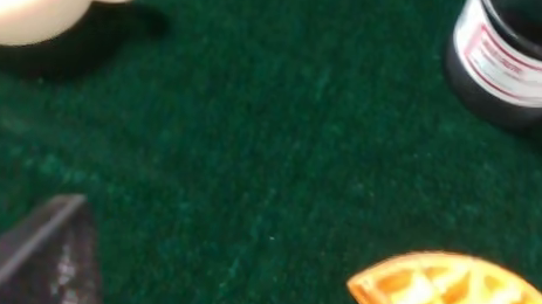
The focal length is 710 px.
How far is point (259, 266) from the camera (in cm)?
38.0
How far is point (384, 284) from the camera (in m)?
0.351
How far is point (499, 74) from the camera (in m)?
0.389
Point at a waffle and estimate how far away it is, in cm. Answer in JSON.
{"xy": [429, 291], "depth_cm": 35.2}
